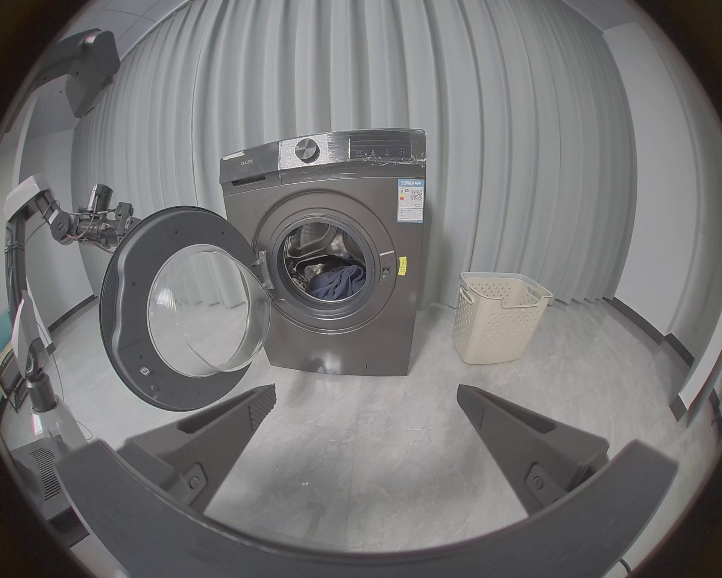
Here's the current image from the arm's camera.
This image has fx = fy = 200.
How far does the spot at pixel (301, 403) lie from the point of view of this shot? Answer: 64.8 cm
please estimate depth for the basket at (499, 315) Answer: 65.1 cm
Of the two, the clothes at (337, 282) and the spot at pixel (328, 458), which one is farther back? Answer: the clothes at (337, 282)
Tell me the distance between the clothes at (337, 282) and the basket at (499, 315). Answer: 64.4 cm
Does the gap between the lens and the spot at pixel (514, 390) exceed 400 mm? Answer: yes
